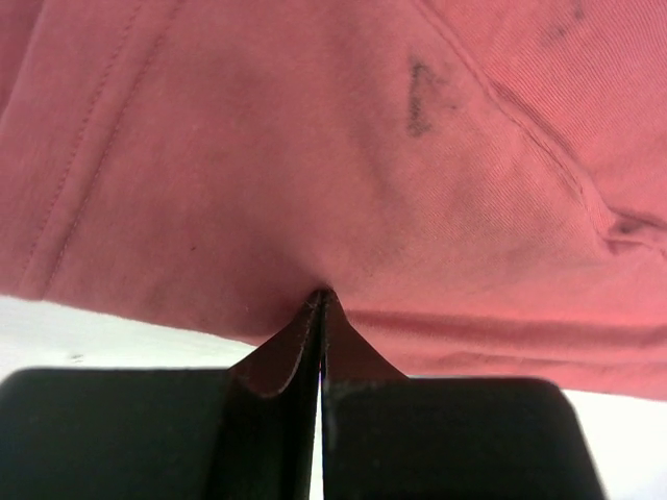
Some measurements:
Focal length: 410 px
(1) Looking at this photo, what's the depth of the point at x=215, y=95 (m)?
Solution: 0.10 m
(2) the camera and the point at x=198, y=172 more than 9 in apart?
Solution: nope
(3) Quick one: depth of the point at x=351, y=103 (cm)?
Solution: 11 cm
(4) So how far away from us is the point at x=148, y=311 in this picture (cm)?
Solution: 13 cm
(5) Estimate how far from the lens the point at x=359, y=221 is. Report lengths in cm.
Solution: 13 cm
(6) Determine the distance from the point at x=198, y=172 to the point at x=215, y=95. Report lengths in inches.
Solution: 1 in
